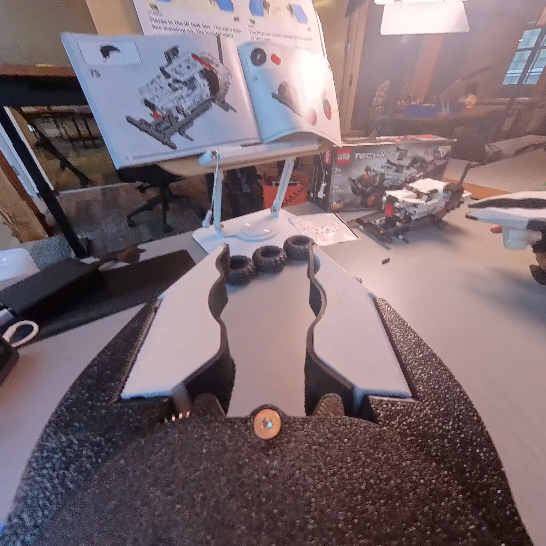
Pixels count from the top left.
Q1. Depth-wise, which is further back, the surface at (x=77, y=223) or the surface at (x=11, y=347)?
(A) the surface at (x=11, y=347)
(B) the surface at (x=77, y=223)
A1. (B) the surface at (x=77, y=223)

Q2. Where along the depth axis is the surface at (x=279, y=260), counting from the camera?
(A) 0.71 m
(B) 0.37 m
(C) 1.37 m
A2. (B) 0.37 m

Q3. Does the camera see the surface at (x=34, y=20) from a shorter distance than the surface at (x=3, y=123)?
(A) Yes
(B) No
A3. (B) No

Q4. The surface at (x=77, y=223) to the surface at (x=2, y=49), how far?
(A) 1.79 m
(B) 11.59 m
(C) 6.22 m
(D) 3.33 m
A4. (A) 1.79 m

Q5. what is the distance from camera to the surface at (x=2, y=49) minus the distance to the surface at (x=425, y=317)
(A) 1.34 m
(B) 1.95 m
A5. (B) 1.95 m

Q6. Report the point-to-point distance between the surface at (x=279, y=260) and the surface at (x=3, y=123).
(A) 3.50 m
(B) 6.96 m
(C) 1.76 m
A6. (C) 1.76 m

